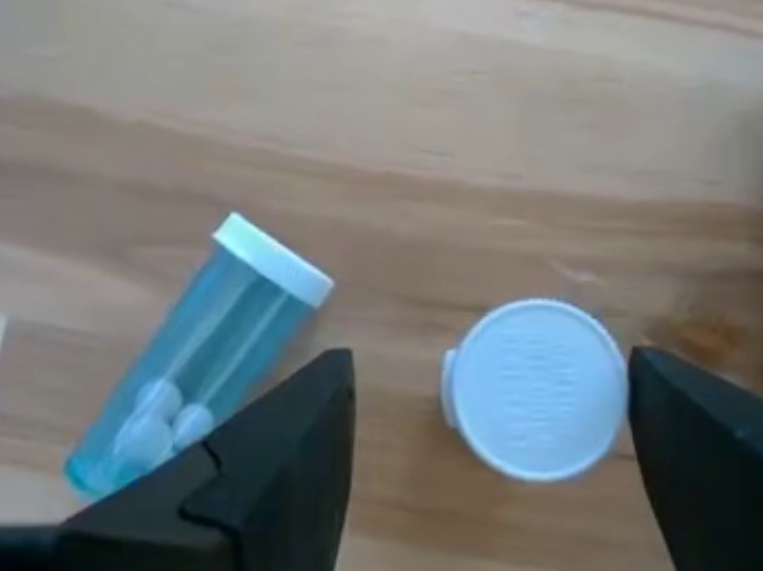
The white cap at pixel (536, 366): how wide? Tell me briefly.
About 2.6 cm across.

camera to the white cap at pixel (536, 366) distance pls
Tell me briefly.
Roughly 10.3 cm.

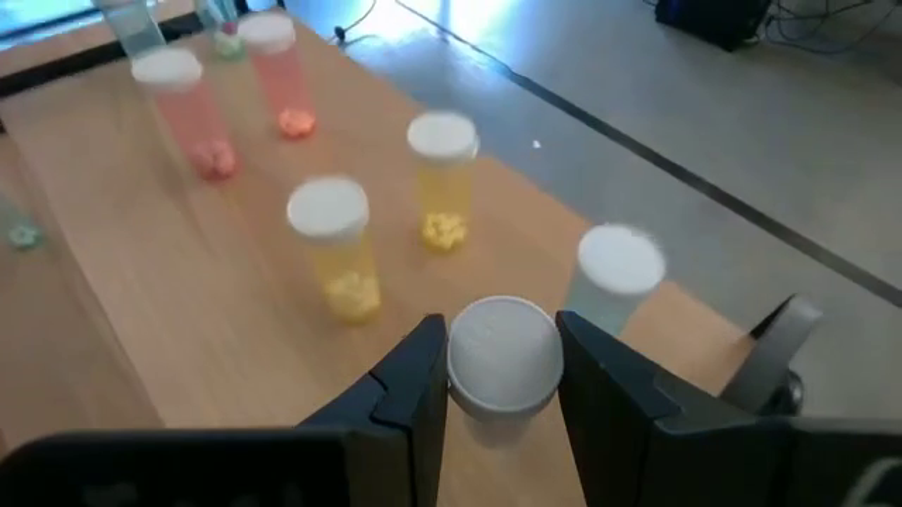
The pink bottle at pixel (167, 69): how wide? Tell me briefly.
About 2.6 cm across.

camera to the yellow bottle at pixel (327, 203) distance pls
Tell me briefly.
Roughly 15.2 cm.

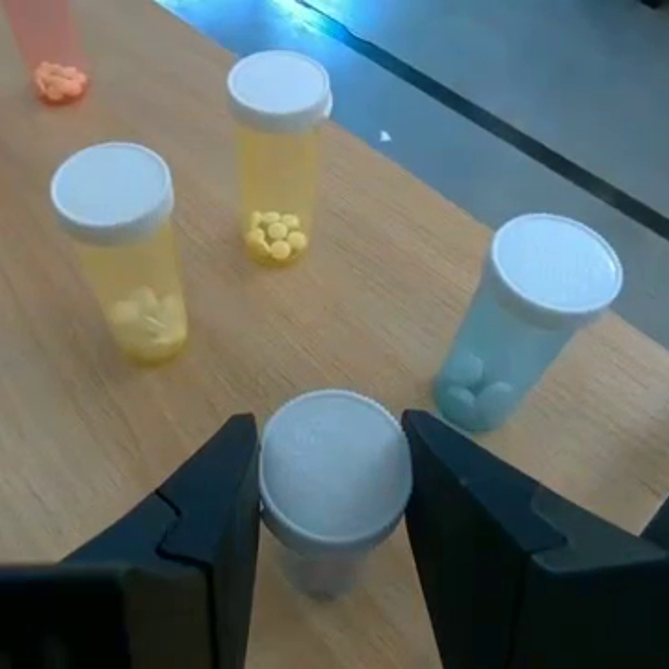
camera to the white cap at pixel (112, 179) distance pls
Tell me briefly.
Roughly 13.2 cm.

